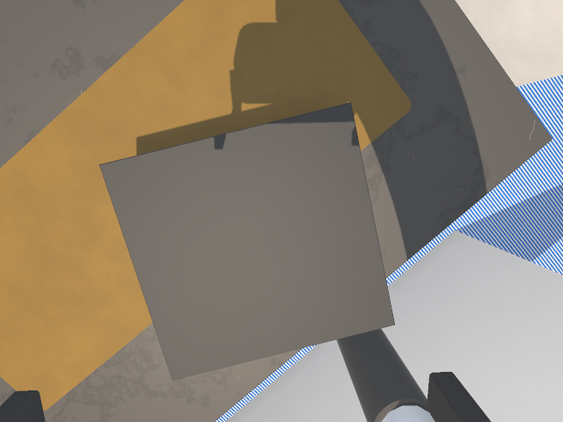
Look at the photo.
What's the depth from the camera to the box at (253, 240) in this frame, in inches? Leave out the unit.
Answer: 12.5
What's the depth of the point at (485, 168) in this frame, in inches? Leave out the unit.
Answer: 16.1
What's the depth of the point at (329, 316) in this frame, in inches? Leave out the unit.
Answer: 13.2
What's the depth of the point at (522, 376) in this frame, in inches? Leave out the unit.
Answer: 22.7
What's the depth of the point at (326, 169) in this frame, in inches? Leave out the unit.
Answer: 12.2
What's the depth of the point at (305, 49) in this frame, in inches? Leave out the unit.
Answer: 14.8
